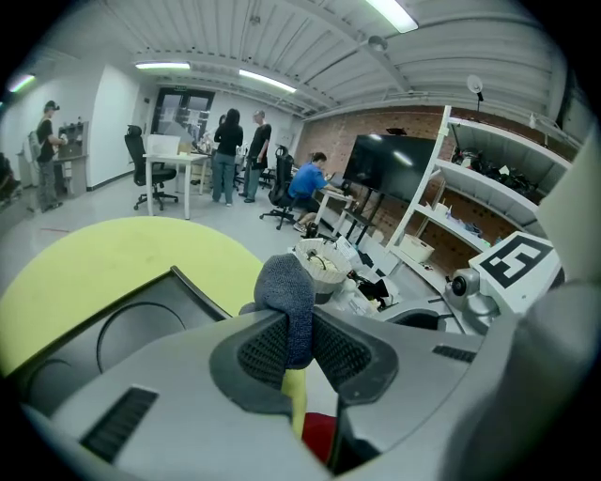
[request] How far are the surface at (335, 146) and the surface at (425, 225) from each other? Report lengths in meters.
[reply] approximately 2.630 m
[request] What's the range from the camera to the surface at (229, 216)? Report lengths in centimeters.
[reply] approximately 201.7 cm
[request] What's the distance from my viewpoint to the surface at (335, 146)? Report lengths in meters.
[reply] approximately 2.953 m
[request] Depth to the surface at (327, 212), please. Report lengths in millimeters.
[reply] approximately 3103 mm
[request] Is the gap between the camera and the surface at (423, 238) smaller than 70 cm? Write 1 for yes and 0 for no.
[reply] 0
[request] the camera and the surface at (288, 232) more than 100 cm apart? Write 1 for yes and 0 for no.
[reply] 1
